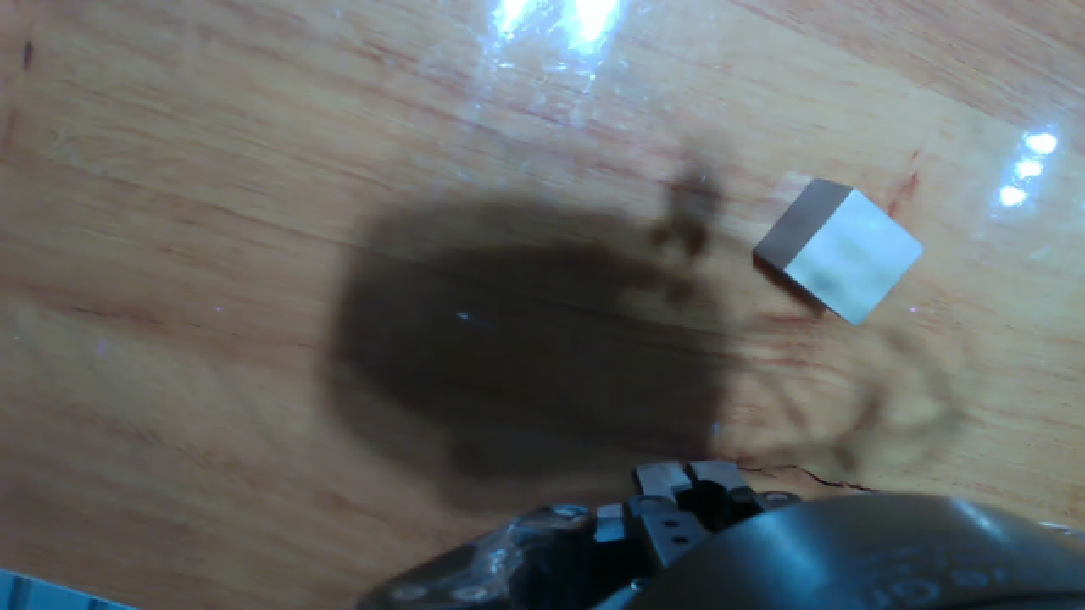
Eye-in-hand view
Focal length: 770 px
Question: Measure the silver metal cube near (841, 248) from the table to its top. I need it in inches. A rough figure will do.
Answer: 2in

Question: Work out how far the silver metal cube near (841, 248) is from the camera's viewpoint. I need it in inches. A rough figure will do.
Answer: 14in

